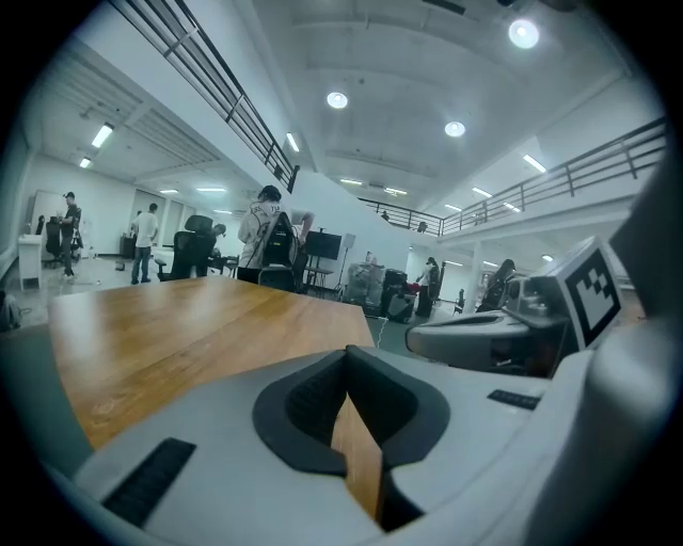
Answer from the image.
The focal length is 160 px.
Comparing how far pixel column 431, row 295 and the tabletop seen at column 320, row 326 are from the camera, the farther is pixel column 431, row 295.
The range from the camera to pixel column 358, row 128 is 13 ft.
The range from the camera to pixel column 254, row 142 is 7 ft.
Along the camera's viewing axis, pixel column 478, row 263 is 11 ft out.
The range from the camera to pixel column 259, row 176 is 9 ft.
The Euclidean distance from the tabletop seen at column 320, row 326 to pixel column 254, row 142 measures 11 ft.
